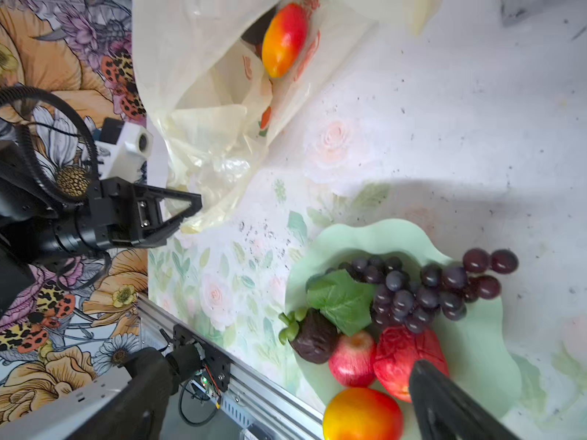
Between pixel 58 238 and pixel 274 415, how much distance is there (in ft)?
1.335

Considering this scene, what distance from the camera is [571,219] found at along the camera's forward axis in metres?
0.213

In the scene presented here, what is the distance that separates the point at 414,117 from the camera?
0.281 meters

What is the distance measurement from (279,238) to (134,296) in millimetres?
577

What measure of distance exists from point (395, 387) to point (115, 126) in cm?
40.6

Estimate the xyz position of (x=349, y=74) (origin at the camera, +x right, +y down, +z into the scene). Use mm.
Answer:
(70, -170, 322)

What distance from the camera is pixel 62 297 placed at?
57.9cm

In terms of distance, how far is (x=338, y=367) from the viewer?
0.270 metres

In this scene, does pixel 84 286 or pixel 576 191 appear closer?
pixel 576 191

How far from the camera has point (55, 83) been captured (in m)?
0.544

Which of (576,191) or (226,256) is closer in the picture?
(576,191)

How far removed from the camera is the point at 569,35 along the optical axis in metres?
0.215

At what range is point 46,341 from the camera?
0.559m

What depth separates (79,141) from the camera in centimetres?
58.3

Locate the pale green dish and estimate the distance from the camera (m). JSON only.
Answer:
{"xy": [479, 343], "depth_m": 0.206}

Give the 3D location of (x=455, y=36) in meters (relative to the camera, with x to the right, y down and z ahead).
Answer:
(0.161, -0.170, 0.259)

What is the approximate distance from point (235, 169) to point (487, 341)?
294 millimetres
